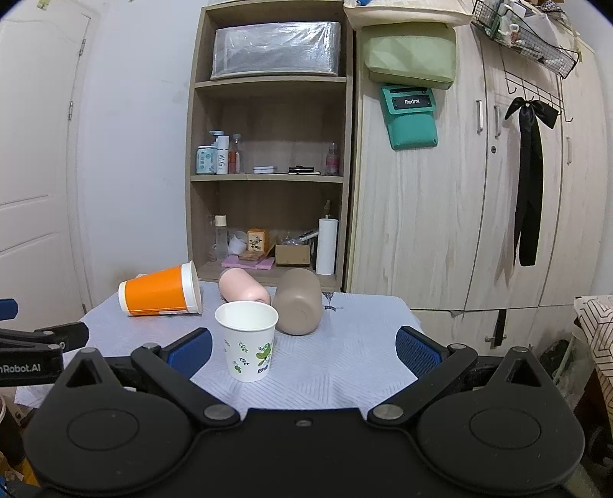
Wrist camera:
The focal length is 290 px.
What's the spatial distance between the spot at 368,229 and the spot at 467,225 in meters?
0.302

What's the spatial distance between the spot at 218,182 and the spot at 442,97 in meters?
0.844

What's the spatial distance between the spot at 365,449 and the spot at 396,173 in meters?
0.755

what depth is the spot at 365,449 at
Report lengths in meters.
0.046

